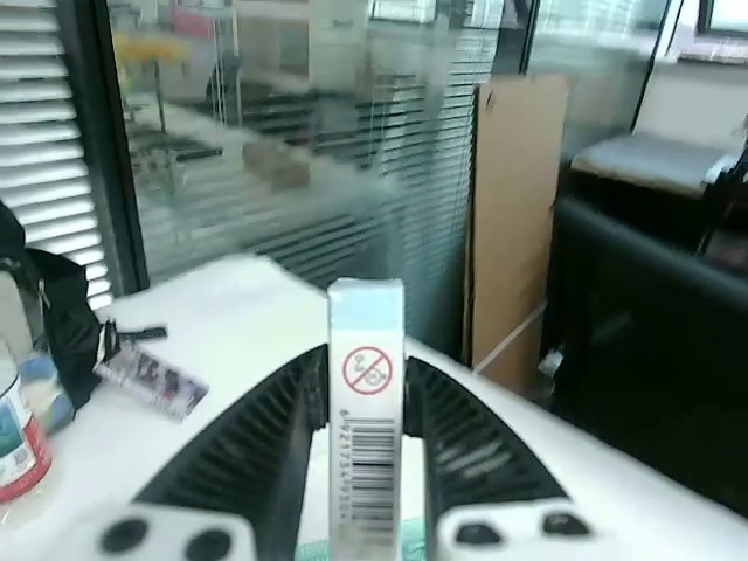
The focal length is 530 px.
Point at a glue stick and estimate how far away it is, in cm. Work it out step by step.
Position in the image: (365, 469)
Edge pixels: (330, 420), (402, 420)
Size in pixels = 402 - 330 = 72 px
Physical size ≈ 1.8 cm
Distance = focal length * physical size / size in pixels = 530 * 1.8 / 72 = 13.2 cm
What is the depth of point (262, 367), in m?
0.620
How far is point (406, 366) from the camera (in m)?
0.132
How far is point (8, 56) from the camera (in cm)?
54.6
